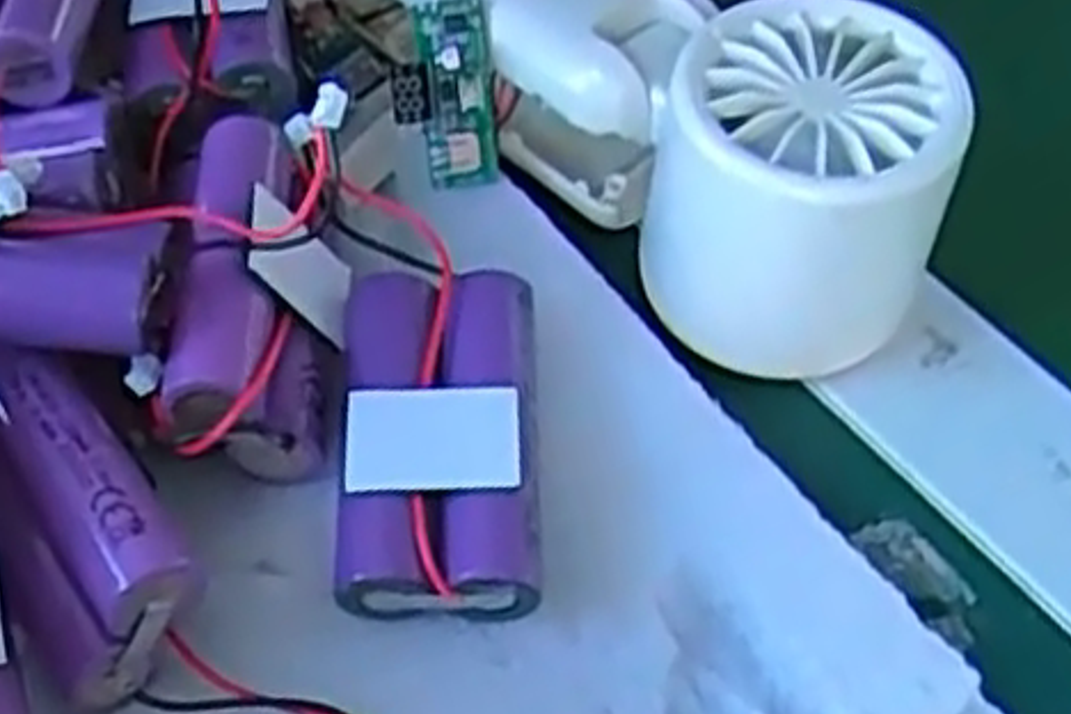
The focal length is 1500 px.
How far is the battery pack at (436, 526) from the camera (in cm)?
27.5
